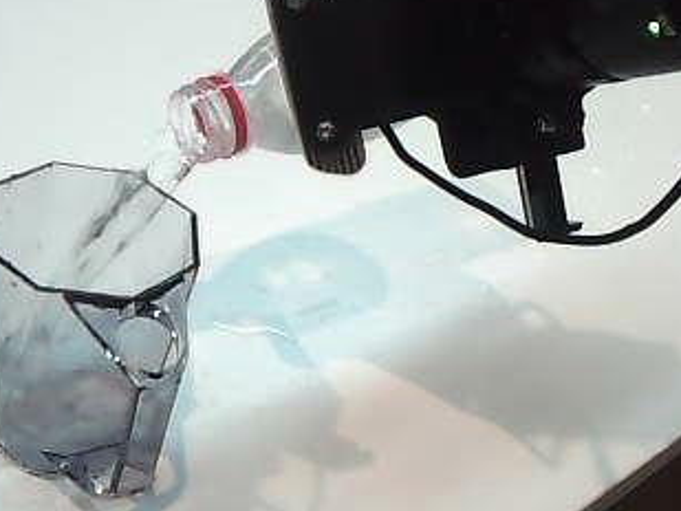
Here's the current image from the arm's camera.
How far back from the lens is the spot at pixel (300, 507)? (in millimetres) 411 millimetres
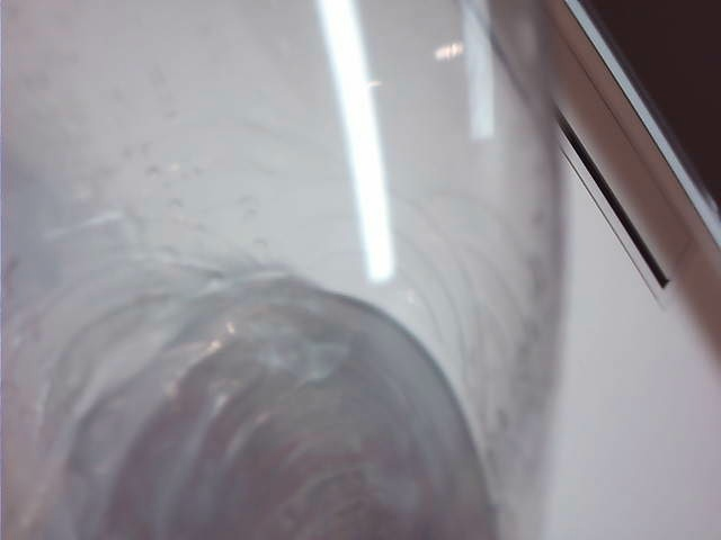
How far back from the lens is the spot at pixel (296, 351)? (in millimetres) 234 millimetres
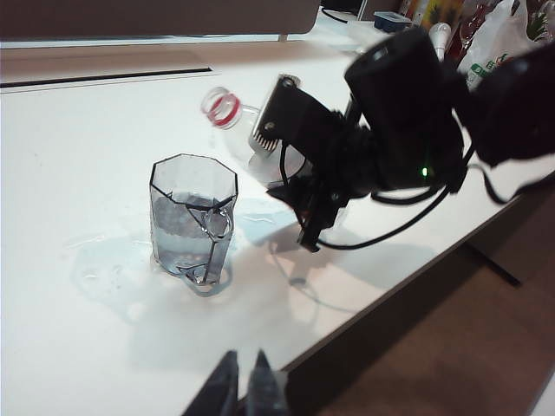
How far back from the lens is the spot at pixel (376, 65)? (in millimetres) 263 millimetres
